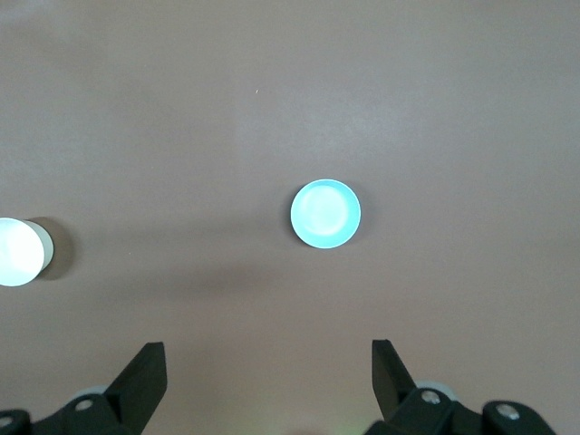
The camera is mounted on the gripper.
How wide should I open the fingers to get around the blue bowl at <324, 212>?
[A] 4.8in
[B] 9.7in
A
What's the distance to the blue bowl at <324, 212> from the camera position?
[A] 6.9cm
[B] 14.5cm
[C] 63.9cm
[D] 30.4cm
C
